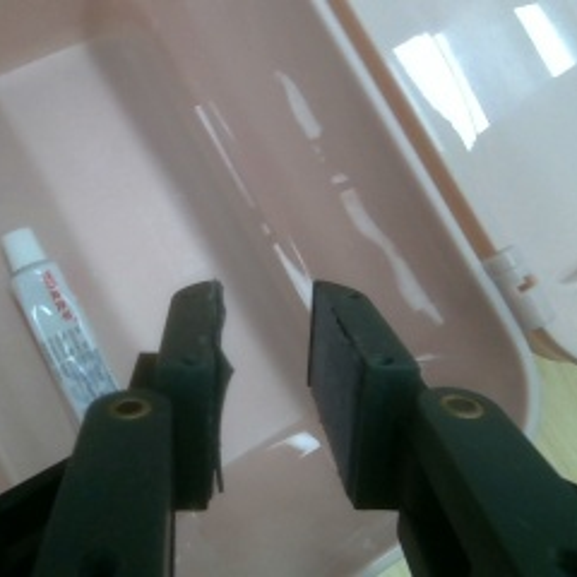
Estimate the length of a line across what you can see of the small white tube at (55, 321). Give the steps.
Physical span ~ 2.3 cm
Endpoints: (31, 333), (81, 309)
Apparent span = sqrt((81 - 31)**2 + (333 - 309)**2) = 55 px
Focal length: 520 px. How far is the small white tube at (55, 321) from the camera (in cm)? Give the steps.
Distance = focal length * physical span / apparent span = 520 * 2.3 / 55 = 21.7 cm
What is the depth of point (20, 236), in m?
0.232
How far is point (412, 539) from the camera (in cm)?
7.2
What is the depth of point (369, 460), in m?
0.078
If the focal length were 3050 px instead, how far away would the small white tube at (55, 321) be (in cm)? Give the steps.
Distance = focal length * physical span / apparent span = 3050 * 2.3 / 55 = 127.5 cm
